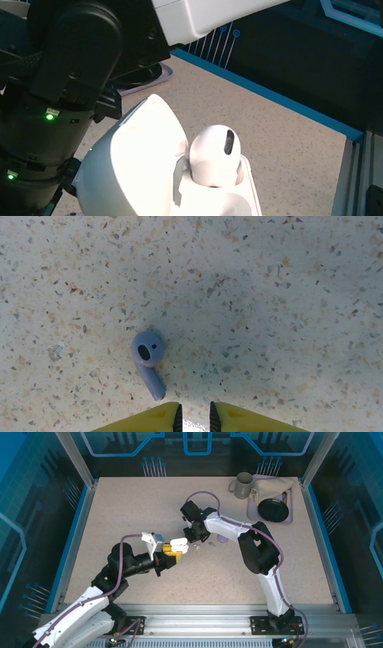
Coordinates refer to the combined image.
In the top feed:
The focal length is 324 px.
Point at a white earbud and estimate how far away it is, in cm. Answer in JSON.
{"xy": [213, 157], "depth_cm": 8.1}
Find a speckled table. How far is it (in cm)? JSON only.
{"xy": [292, 144], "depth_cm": 60.9}
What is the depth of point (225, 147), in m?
0.083
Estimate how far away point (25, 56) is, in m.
0.171
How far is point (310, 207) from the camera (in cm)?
47.8
